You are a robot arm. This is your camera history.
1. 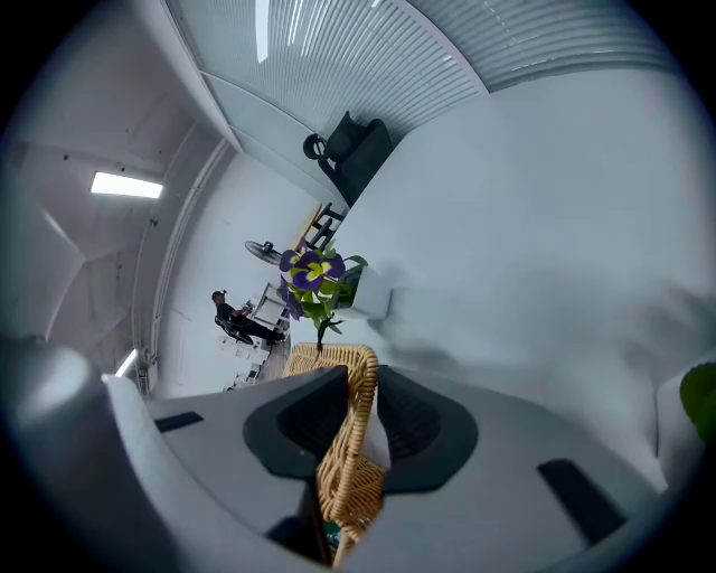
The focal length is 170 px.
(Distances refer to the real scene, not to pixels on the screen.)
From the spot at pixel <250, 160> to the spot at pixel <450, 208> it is 3.84 metres.
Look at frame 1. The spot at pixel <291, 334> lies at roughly 0.56 metres from the camera.
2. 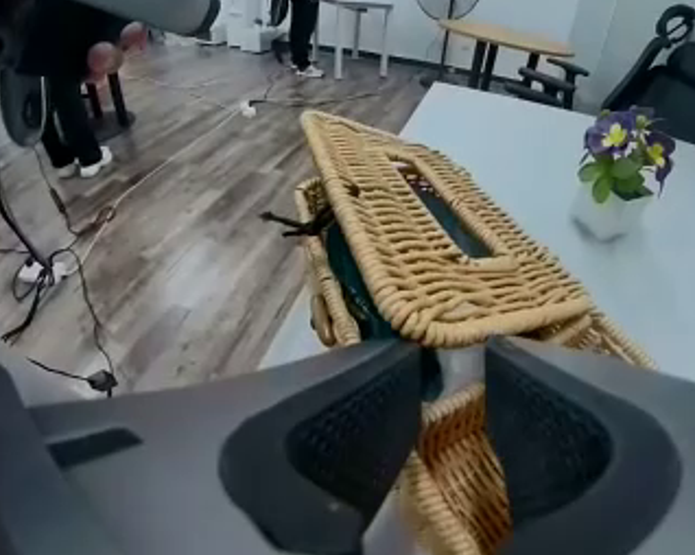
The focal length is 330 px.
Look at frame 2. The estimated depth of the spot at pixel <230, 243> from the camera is 1.41 metres.
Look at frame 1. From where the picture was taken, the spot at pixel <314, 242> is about 1.15 metres away.
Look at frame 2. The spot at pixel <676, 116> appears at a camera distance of 0.63 metres.
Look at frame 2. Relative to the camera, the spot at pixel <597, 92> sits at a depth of 1.56 metres.
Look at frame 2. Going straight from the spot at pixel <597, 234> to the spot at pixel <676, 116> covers 0.93 metres.
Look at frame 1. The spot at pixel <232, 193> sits 2.51 metres from the camera.
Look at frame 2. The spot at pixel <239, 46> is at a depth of 3.53 metres.
